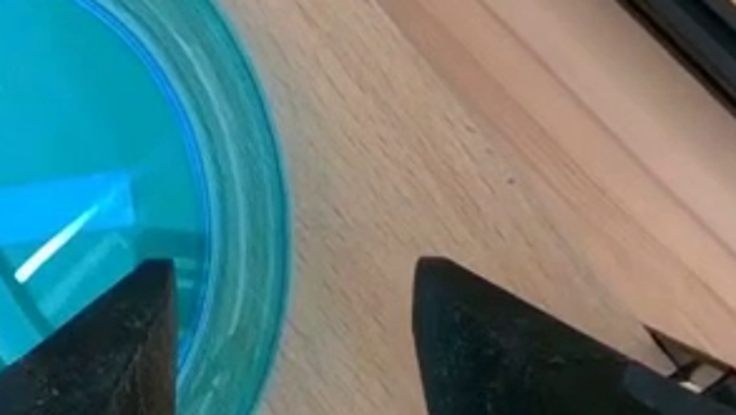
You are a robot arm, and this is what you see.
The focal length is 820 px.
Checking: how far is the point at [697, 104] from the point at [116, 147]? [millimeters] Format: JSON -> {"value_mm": 228}
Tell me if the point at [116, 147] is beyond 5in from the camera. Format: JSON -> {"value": true}
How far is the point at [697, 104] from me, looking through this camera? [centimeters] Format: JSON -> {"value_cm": 31.5}
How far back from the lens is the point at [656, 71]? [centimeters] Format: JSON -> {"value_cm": 31.5}
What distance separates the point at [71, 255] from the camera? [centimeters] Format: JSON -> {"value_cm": 16.6}
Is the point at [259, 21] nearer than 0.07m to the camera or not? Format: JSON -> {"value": false}
